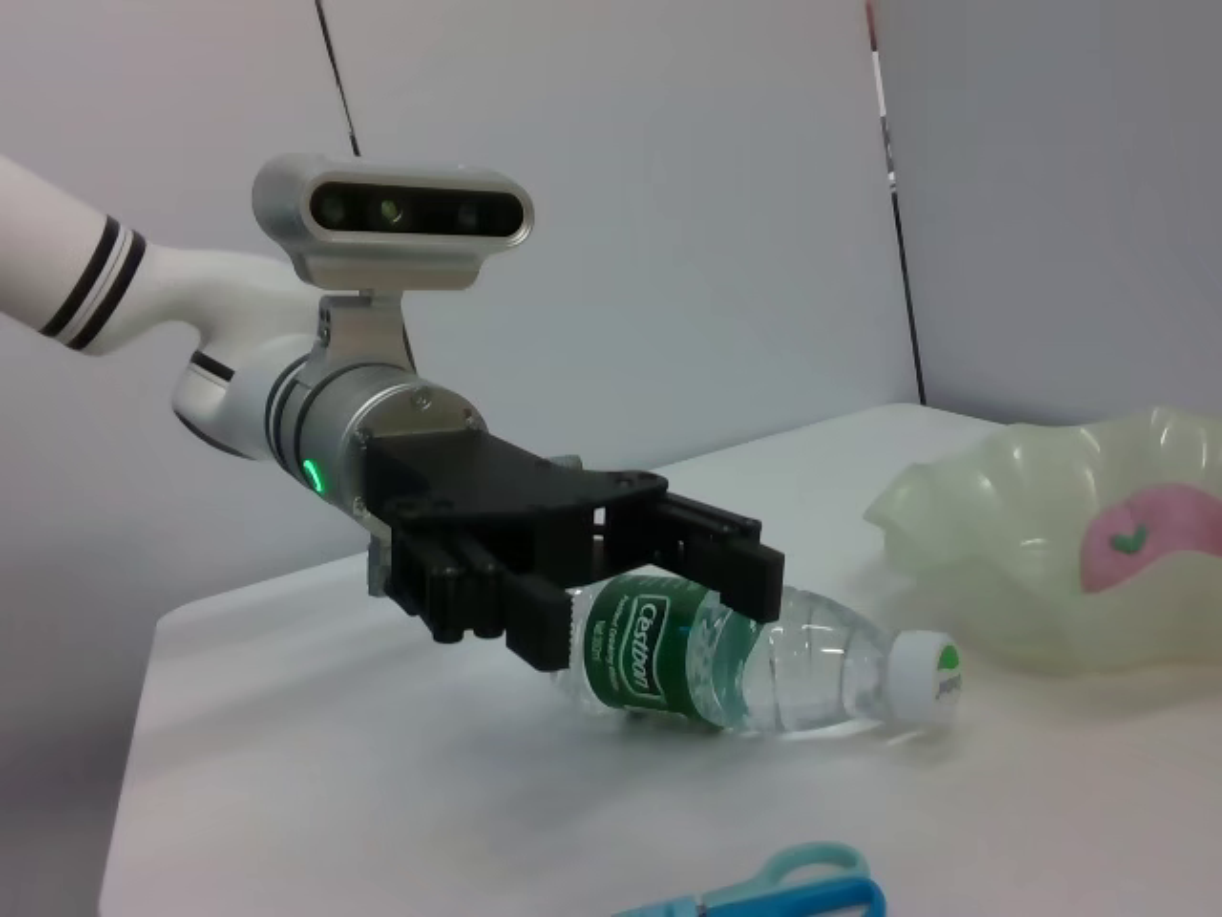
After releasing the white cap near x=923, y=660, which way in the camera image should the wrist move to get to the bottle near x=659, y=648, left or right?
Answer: left
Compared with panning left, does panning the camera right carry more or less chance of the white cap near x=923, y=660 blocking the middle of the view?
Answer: more
